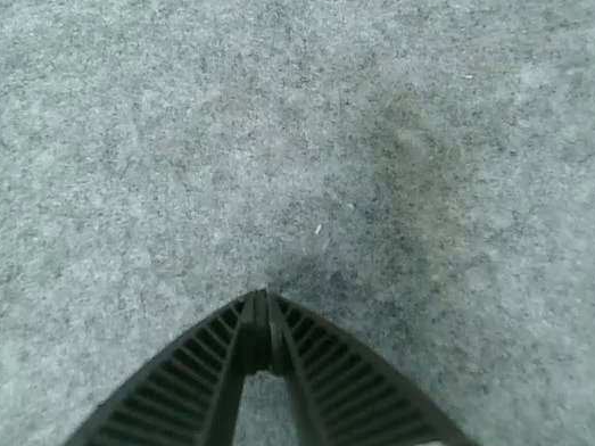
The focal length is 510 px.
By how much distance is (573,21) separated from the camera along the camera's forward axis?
0.196 meters

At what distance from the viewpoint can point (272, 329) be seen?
0.390ft

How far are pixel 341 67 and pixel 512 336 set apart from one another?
0.356ft

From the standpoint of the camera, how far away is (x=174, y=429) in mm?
86

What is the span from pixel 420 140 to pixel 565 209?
0.053m

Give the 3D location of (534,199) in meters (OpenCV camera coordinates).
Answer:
(0.080, -0.008, 0.173)

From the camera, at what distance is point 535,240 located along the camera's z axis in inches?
6.64

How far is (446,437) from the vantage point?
0.081 meters

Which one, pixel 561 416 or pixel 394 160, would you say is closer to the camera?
pixel 561 416

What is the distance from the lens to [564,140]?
0.180m

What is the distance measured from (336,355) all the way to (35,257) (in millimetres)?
108

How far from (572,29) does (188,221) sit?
161 mm

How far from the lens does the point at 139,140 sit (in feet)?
0.581

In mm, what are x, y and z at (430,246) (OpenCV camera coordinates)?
(43, 8, 167)

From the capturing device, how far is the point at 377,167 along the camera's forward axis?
176mm

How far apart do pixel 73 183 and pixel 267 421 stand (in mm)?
99

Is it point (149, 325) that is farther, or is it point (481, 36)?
point (481, 36)

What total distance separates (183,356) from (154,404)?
1.6 centimetres

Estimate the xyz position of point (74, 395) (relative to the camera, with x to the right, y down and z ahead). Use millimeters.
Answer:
(-65, 50, 150)

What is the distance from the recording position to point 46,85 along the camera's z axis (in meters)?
0.183

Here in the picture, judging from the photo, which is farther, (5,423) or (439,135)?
(439,135)
